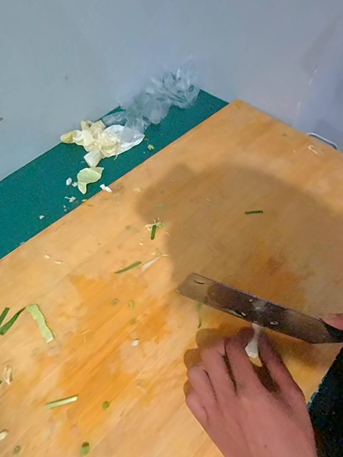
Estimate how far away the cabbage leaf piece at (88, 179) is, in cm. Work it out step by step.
Edges: (79, 190), (102, 167)
True span ≈ 6.2 cm
Apparent span = √((102 - 79)² + (190 - 167)²) = 33 px
Focal length ≈ 240 px
Distance = focal length · true span / apparent span = 240 · 6.2 / 33 = 45.1 cm
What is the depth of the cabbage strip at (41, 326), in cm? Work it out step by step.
Edges: (30, 305), (52, 341)
True span ≈ 5.5 cm
Apparent span = √((52 - 30)² + (341 - 305)²) = 42 px
Distance = focal length · true span / apparent span = 240 · 5.5 / 42 = 31.4 cm
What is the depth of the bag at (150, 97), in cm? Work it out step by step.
Edges: (104, 124), (195, 73)
True span ≈ 23.9 cm
Apparent span = √((195 - 104)² + (124 - 73)²) = 104 px
Distance = focal length · true span / apparent span = 240 · 23.9 / 104 = 55.2 cm
